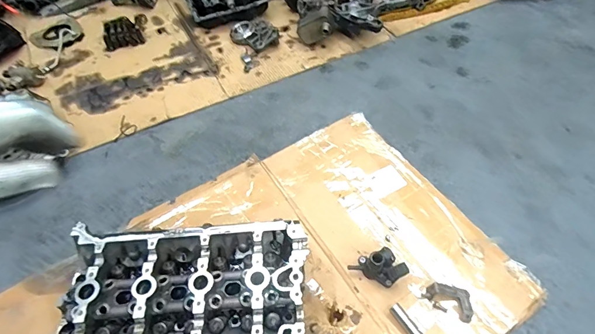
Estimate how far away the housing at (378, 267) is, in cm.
69.7
